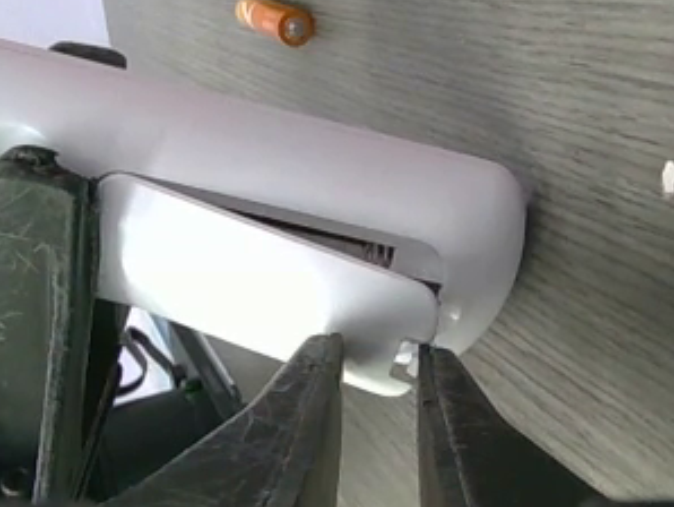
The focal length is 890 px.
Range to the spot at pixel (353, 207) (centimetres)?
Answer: approx. 15 centimetres
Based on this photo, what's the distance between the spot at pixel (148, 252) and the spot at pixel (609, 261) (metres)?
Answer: approx. 0.08 metres
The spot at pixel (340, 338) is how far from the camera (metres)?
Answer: approx. 0.14 metres
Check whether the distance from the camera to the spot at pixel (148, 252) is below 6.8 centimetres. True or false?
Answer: false
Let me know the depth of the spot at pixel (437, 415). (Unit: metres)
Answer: approx. 0.11 metres
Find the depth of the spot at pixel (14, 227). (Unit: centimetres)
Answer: approx. 14 centimetres
